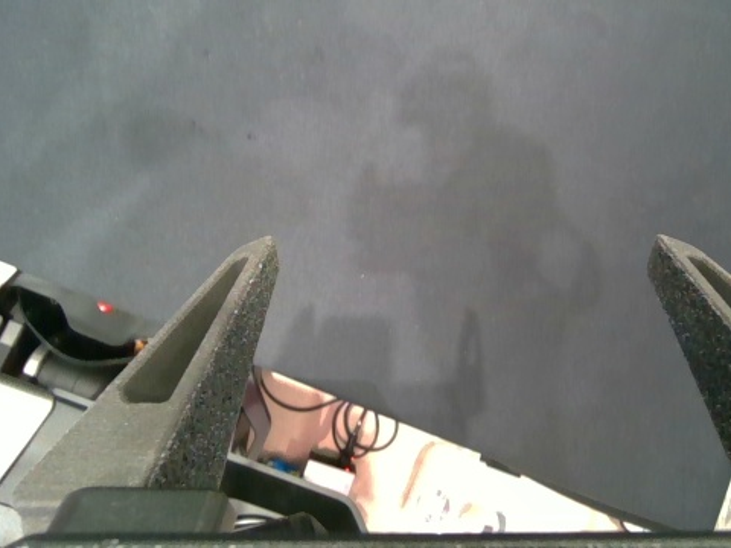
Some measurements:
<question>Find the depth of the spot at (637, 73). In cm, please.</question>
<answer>32.1 cm</answer>
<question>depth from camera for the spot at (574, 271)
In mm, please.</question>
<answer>315 mm</answer>
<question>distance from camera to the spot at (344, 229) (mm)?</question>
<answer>310 mm</answer>
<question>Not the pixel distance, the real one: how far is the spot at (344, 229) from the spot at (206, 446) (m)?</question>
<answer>0.231 m</answer>
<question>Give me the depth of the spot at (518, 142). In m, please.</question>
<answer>0.316 m</answer>
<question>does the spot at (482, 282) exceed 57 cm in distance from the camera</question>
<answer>No</answer>
